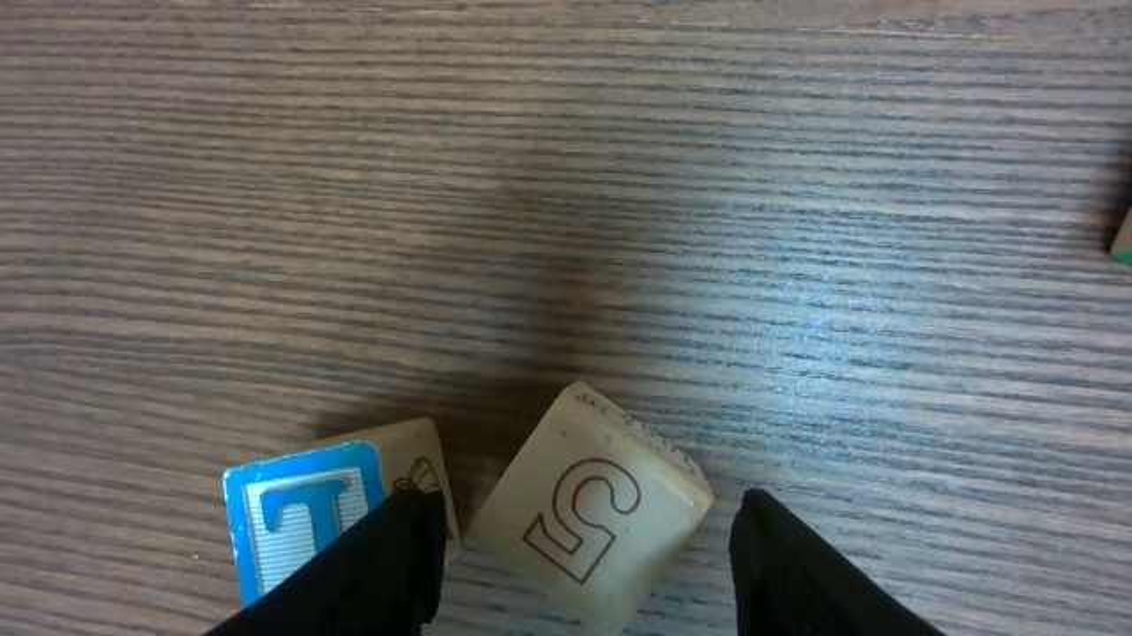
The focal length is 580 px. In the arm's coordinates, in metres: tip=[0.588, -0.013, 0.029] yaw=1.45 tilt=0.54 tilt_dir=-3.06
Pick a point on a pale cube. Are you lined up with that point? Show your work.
Pale cube: pixel (593, 513)
Where the gripper would land: (562, 522)
Offset right in the picture ≈ 0.005 m
Offset up in the picture ≈ 0.002 m
Picture right, in the arm's axes = (cos(yaw), sin(yaw)) = (cos(1.45), sin(1.45)) = (0.121, 0.993)
Picture up, in the arm's axes = (-sin(yaw), cos(yaw)) = (-0.993, 0.121)
Move = offset right × picture right + offset up × picture up = 0.005 × (0.121, 0.993) + 0.002 × (-0.993, 0.121) = (-0.001, 0.005) m
Target = tip + move = (0.588, -0.013) + (-0.001, 0.005) = (0.587, -0.008) m
Length of the move = √((-0.001)² + 0.005²) = 0.005 m
Lined up (within 0.02 m)? 0.005 < 0.02, so yes
